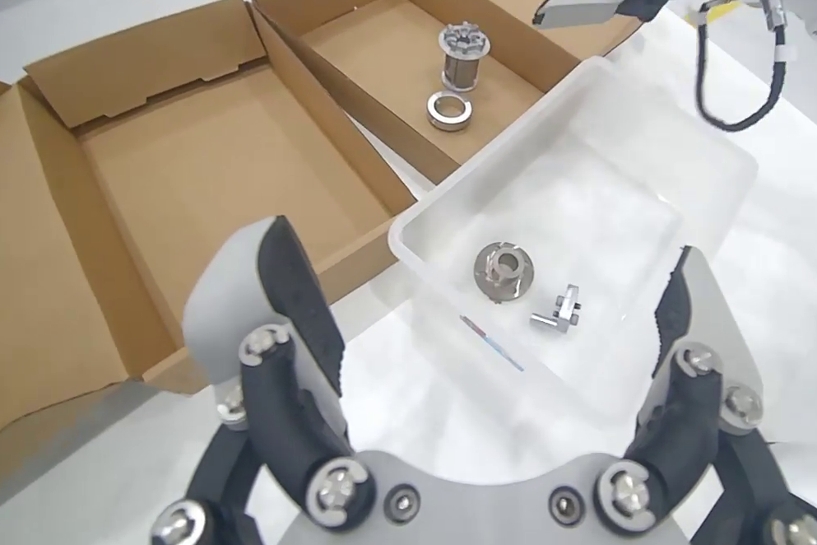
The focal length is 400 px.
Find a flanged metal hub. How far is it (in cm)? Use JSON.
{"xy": [506, 273], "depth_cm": 35.1}
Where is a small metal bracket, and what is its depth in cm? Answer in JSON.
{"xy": [558, 314], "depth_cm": 35.1}
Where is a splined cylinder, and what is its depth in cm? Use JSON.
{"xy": [461, 57], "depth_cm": 42.8}
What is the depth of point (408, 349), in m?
0.330
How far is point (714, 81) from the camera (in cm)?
54.8
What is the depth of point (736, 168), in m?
0.352
